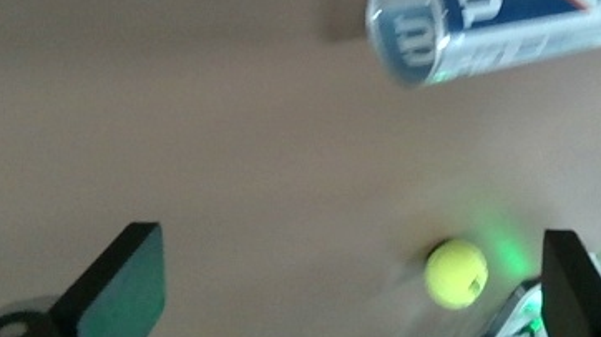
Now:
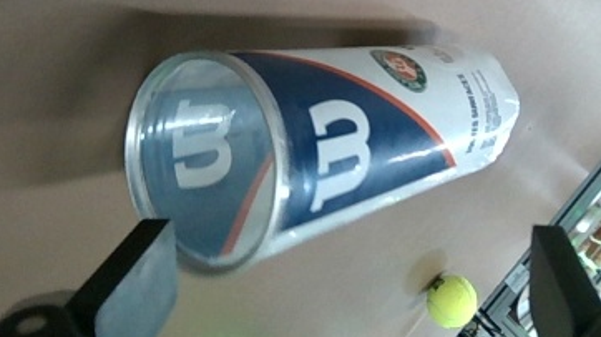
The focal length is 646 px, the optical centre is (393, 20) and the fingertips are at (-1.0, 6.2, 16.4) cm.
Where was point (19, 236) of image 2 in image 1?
[316, 79]
